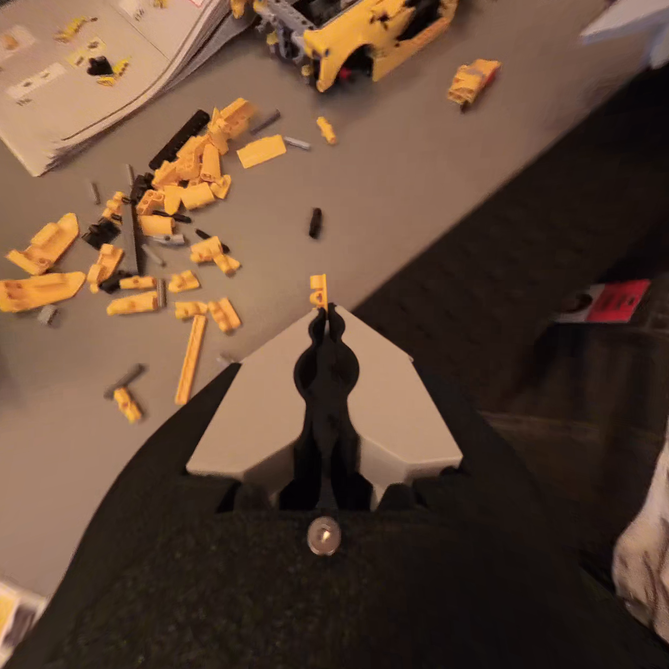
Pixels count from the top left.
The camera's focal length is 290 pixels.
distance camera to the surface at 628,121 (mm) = 239
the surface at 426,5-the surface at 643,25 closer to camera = surface at 643,25
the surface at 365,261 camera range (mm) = 233
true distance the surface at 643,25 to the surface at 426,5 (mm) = 191
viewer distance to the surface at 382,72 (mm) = 269
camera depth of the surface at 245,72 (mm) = 274
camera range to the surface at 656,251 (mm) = 248
